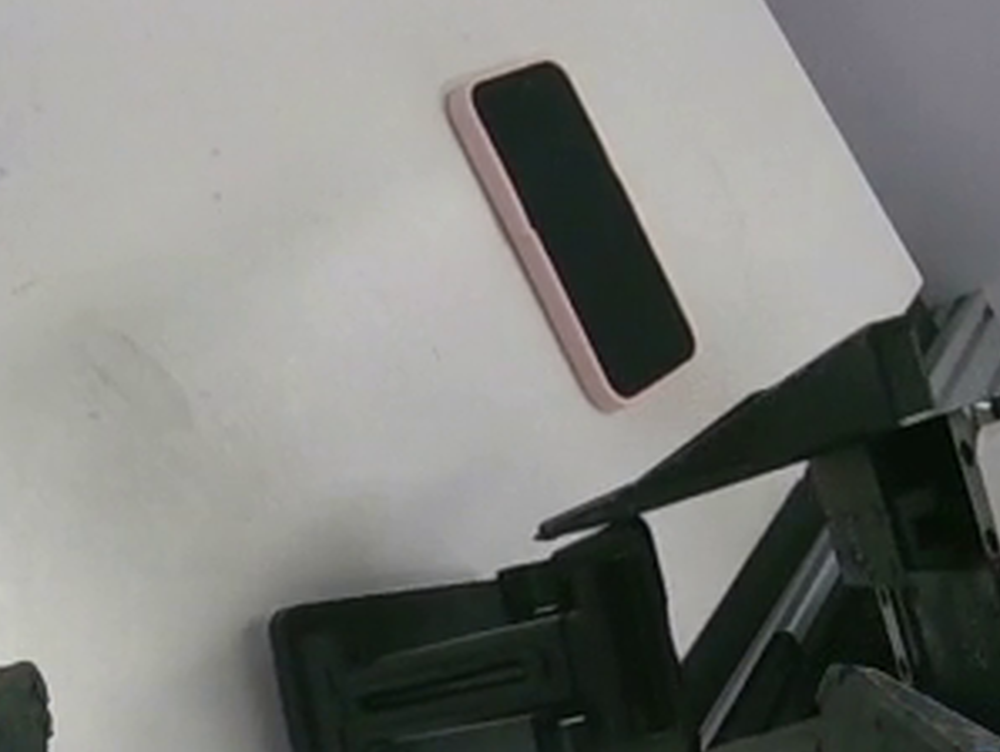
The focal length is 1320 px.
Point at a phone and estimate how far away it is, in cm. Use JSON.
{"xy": [521, 122], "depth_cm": 55.1}
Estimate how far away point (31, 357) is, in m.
0.39
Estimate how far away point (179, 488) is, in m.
0.42
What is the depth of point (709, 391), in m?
0.61
